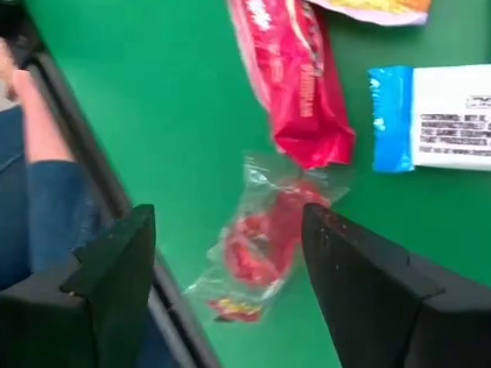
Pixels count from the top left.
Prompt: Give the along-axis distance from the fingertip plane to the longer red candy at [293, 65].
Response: 2.7 centimetres

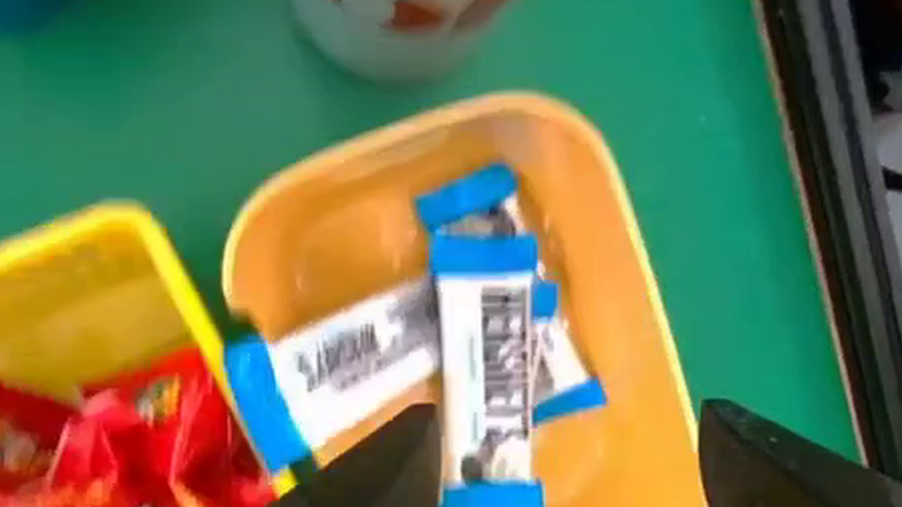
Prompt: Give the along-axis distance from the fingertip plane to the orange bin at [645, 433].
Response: 9.9 centimetres

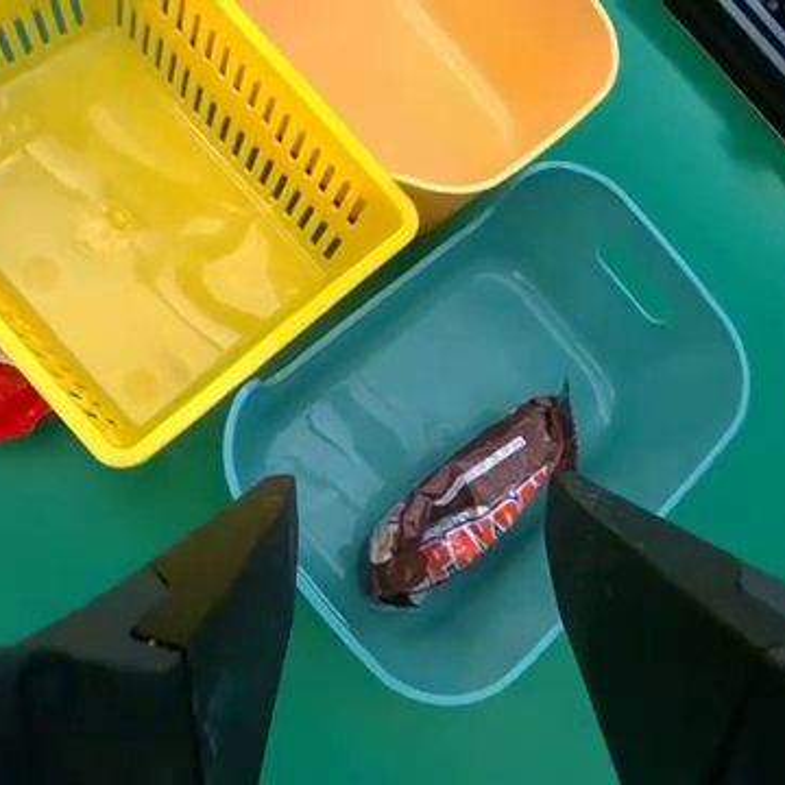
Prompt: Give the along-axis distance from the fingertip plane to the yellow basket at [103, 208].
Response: 15.4 centimetres

